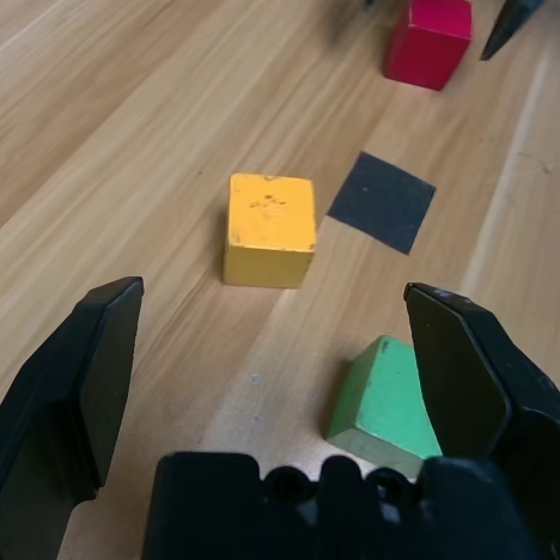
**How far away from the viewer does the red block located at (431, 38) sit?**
About 28.3 cm

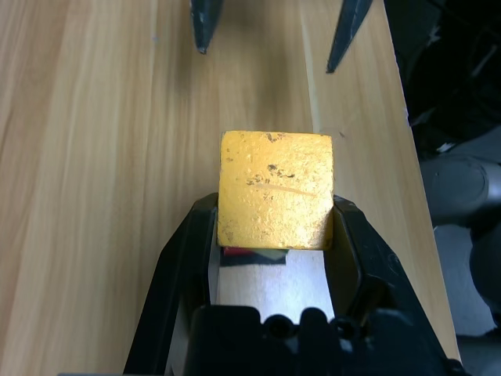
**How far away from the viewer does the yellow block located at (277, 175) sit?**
About 11.1 cm

